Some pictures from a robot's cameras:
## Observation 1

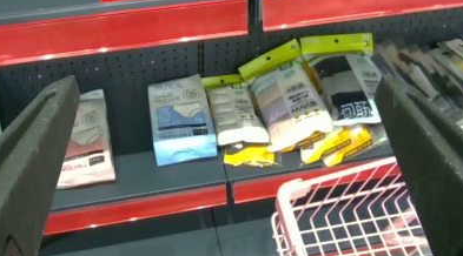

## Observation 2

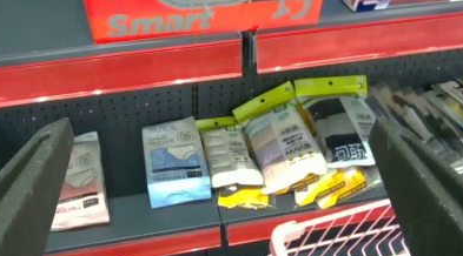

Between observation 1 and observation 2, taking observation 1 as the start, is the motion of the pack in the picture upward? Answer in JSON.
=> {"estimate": "no"}
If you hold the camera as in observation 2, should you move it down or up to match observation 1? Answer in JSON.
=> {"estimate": "down"}
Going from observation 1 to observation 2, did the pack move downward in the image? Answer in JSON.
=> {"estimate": "yes"}
